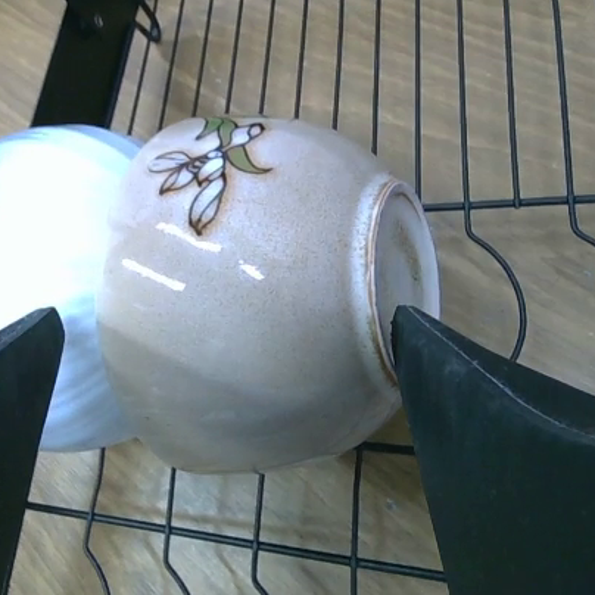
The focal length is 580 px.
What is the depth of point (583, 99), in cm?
23.9
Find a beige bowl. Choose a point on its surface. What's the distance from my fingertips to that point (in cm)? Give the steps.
Where the fingertips would meet: at (223, 321), depth ≈ 14.9 cm
Beige bowl: at (270, 248), depth ≈ 13.2 cm
Ahead = object depth − fingertip depth = 13.2 − 14.9 = -1.7 cm
Right of the fingertips ≈ 1.1 cm
Down from the fingertips ≈ -1.9 cm
Distance = √(ahead² + right² + down²) = √((-1.7)² + 1.1² + (-1.9)²) = 2.8 cm
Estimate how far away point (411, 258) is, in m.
0.156
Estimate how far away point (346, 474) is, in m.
0.221
